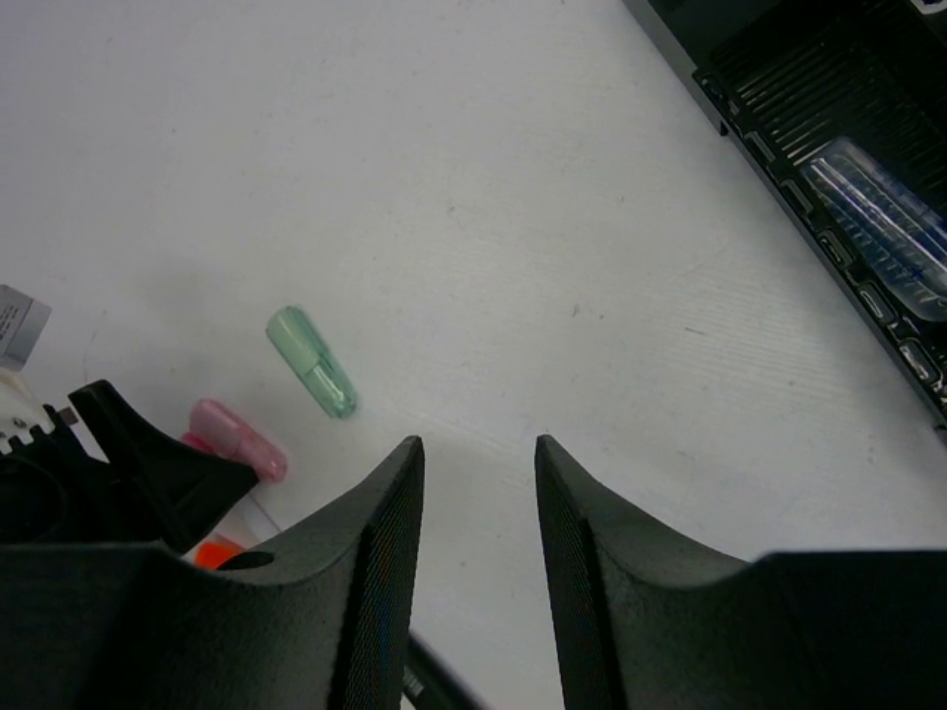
required lateral move for the pink cap at column 237, row 440: Left.
required lateral move for the green cap at column 311, row 361: Left.
remaining stroke from the jaw tips to the green cap at column 311, row 361: 6.2 in.
the pink cap at column 237, row 440 forward offset from the fingertips along the tool axis: 5.0 in.
